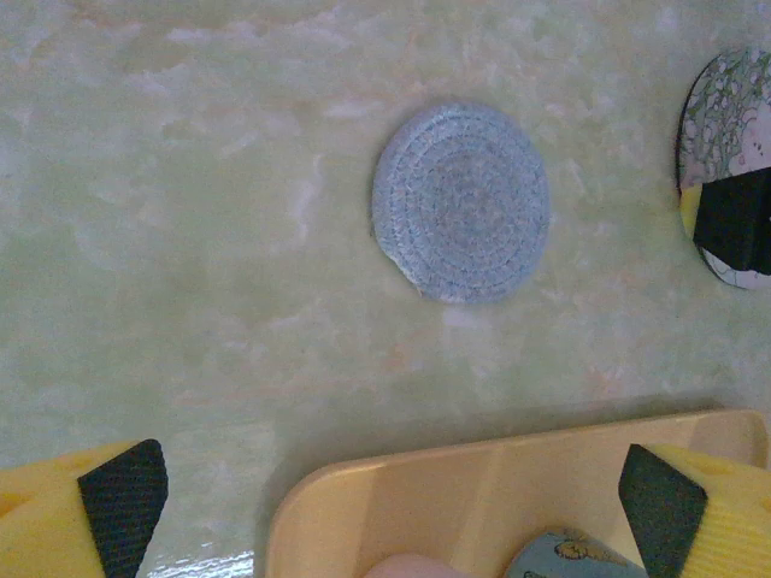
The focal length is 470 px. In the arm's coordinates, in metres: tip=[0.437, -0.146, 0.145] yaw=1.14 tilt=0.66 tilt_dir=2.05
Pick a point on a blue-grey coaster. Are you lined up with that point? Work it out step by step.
Blue-grey coaster: at (461, 201)
Going straight down, the gripper lands at: (268, 352)
Error right in the picture: about 0.097 m
Error up in the picture: about 0.074 m
Picture right, in the arm's axes = (cos(yaw), sin(yaw)) = (cos(1.14), sin(1.14)) = (0.418, 0.909)
Picture up, in the arm's axes = (-sin(yaw), cos(yaw)) = (-0.909, 0.418)
Move = error right * picture right + error up * picture up = 0.097 * (0.418, 0.909) + 0.074 * (-0.909, 0.418) = (-0.027, 0.119) m
New position = tip + move = (0.437, -0.146) + (-0.027, 0.119) = (0.410, -0.027) m
Distance to move = sqrt((-0.027)^2 + 0.119^2) = 0.122 m
Lined up (within 0.02 m)? 0.122 >= 0.02, so no
